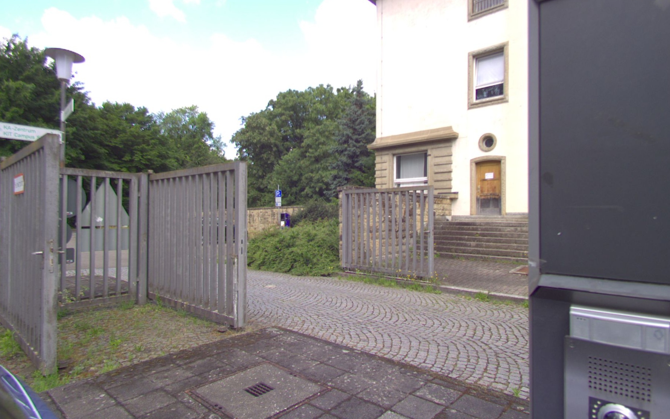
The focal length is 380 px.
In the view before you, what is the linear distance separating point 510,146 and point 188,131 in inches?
2536

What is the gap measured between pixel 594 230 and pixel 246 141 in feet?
143

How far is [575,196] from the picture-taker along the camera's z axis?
42.4 feet

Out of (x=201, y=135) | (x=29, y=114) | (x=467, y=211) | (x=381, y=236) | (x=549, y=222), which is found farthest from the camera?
(x=201, y=135)

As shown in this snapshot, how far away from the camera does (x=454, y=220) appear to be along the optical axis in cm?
1557

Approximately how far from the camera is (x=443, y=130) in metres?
15.9

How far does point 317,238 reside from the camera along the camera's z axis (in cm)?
1181

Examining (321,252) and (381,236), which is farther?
(321,252)

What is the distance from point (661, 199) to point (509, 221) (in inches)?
163

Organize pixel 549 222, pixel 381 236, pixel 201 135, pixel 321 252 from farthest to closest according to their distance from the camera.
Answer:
pixel 201 135 → pixel 549 222 → pixel 321 252 → pixel 381 236

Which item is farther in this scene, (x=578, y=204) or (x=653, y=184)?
(x=578, y=204)

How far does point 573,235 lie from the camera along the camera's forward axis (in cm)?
1091

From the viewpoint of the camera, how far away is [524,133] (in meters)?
14.0

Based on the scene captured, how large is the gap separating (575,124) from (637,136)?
5.69 ft

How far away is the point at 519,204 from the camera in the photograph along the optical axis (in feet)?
46.1

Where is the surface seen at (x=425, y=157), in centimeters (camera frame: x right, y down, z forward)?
(408, -229, 1717)

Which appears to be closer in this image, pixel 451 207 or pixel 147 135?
pixel 451 207

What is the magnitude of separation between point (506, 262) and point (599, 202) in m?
4.36

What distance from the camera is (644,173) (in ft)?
38.6

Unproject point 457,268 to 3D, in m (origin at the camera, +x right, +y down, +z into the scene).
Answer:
(3.36, 1.58, 10.42)

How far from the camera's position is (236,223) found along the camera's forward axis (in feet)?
15.6

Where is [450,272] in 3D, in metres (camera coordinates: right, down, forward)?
(3.02, 1.60, 9.90)

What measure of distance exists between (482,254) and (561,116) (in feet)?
18.9
